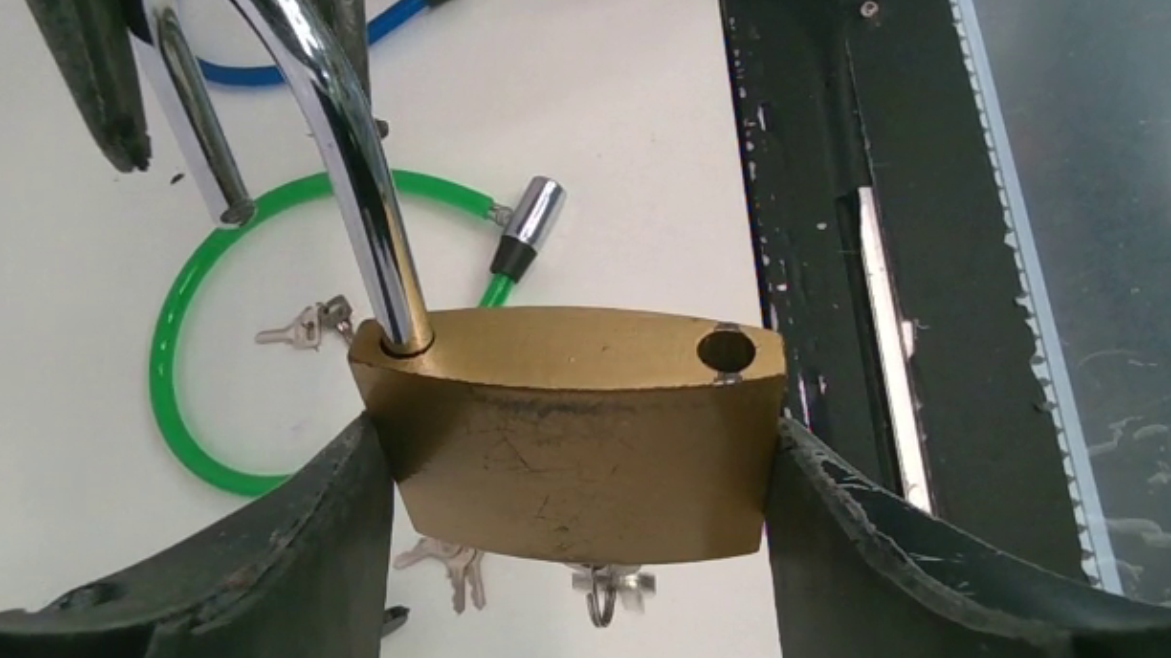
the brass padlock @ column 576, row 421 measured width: 2.5 in
